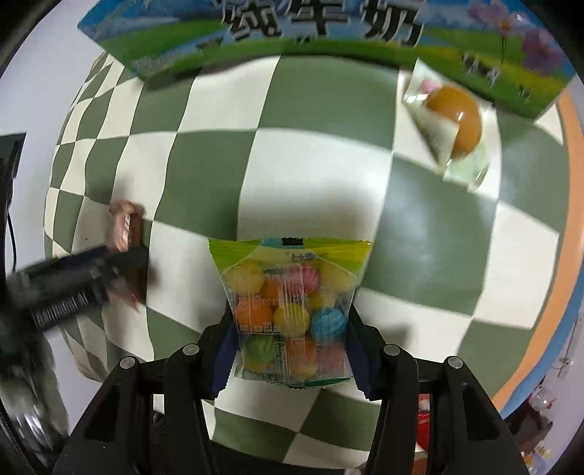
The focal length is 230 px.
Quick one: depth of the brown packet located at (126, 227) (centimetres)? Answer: 15.3 centimetres.
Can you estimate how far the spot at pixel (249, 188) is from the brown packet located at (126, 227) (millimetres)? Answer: 117 millimetres.
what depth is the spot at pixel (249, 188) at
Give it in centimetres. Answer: 13.4 centimetres.
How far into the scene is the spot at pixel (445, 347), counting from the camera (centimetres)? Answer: 11.0 centimetres.
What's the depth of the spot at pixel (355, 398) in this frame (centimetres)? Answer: 13.5 centimetres.
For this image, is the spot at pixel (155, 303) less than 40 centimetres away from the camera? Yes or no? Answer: Yes.
